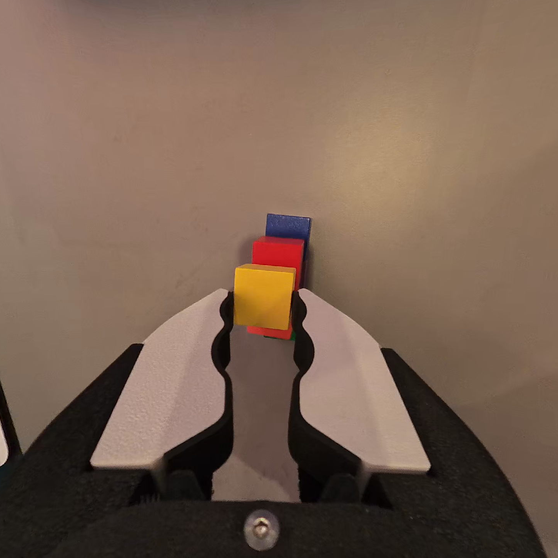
* **depth of the surface at column 275, row 187:** 206 millimeters
* **range to the surface at column 37, row 60:** 211 millimeters
* **camera depth of the surface at column 191, row 174:** 211 millimeters
* **foreground pick, the surface at column 60, row 355 vs the surface at column 79, row 79:** the surface at column 79, row 79
* **the surface at column 29, row 297 vs the surface at column 528, row 265 nearer camera:** the surface at column 528, row 265
